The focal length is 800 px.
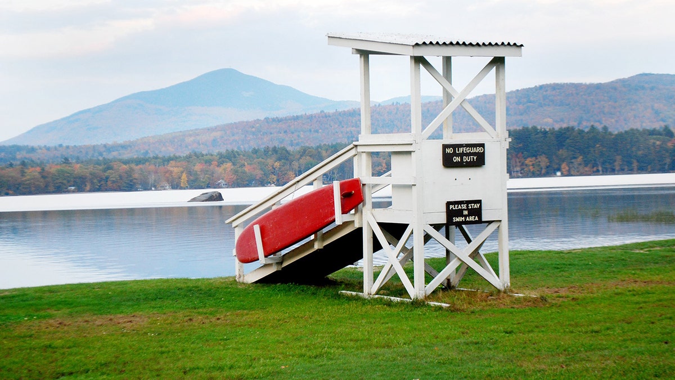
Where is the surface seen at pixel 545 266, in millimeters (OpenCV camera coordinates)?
(5233, 1921, 20031)

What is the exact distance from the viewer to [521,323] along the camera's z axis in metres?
12.3

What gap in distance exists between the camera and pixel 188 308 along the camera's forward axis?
1511cm

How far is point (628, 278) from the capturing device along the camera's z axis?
1670 cm

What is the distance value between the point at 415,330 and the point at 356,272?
9.33m

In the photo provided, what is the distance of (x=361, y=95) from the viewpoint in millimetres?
16250

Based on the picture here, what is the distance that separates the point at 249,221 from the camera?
5572 cm

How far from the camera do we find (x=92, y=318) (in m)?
14.1

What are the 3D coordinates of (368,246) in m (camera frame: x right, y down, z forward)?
(0.61, 1.13, 15.97)

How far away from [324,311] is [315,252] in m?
2.93

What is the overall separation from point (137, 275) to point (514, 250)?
13286 mm

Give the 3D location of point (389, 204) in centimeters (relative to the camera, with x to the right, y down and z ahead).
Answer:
(468, 126, 7175)

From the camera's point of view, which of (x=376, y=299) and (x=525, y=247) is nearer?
(x=376, y=299)

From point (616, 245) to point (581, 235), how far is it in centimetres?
935

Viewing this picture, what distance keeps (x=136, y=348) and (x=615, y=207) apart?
51.9 m

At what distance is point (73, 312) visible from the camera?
48.4 ft

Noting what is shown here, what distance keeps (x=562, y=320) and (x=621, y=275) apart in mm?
5778

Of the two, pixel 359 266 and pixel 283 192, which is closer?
pixel 283 192

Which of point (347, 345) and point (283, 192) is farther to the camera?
point (283, 192)

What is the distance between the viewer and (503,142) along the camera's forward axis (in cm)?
1556

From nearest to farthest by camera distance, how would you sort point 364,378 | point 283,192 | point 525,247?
point 364,378, point 283,192, point 525,247

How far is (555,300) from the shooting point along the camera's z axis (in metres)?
14.3

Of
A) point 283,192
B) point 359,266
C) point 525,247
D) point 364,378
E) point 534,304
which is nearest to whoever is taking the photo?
point 364,378
